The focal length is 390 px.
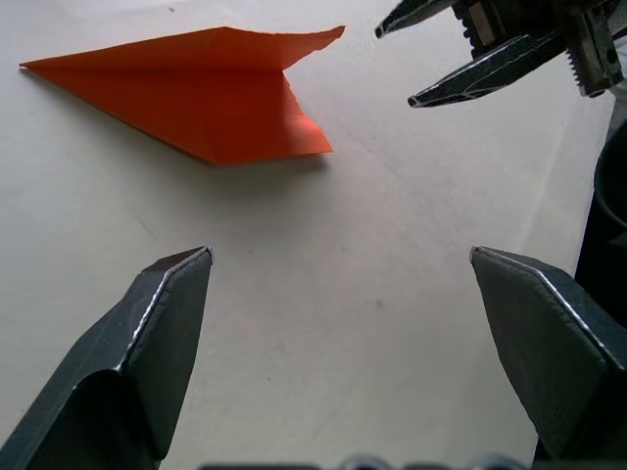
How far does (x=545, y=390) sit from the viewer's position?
7.1 centimetres

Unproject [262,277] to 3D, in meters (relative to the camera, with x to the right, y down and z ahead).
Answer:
(-0.025, 0.021, 0.189)

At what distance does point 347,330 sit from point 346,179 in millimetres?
96

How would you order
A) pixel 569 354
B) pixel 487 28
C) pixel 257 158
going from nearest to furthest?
1. pixel 569 354
2. pixel 487 28
3. pixel 257 158

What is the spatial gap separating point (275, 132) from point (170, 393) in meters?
0.183

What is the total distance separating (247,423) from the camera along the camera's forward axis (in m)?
0.157

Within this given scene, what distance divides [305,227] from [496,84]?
0.113 meters

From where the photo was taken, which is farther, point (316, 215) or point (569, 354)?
point (316, 215)

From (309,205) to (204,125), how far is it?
71 millimetres

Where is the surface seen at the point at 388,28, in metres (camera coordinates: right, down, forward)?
(0.035, -0.096, 0.179)

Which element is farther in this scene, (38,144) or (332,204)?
(332,204)

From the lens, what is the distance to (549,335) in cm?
6.9

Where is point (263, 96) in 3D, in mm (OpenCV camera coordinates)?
(-32, -85, 238)

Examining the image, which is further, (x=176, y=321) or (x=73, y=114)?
(x=73, y=114)

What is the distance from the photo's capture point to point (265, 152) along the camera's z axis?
220 mm

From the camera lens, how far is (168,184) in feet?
0.613

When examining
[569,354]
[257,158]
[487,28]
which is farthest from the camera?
[257,158]

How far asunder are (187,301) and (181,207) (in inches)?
4.40

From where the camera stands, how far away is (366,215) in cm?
23.8

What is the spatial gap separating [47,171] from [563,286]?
19.3cm

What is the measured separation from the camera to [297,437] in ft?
0.534

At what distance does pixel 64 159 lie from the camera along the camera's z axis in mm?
172

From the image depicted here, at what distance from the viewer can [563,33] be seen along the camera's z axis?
0.153 meters
